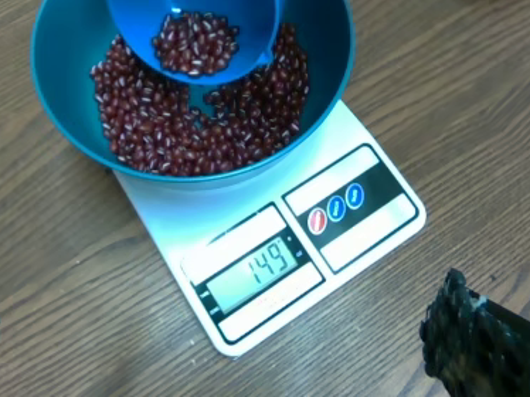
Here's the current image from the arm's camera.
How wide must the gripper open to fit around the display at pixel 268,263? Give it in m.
0.020m
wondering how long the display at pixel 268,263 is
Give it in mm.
51mm
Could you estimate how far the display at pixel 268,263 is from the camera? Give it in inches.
10.7in
